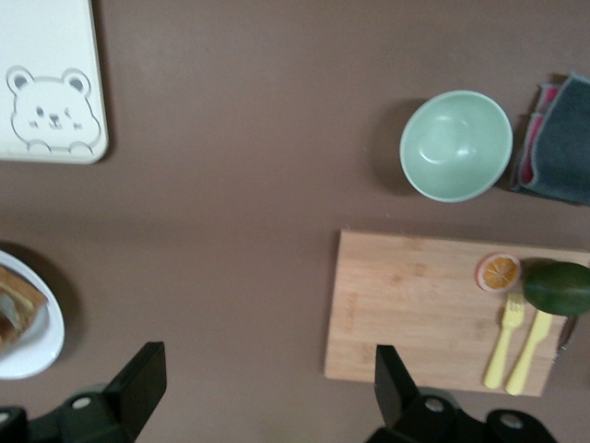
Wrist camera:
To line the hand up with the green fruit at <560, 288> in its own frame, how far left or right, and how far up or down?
right by 13 in, down by 2 in
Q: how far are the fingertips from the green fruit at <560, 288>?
16 in
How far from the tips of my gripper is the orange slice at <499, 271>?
16 in
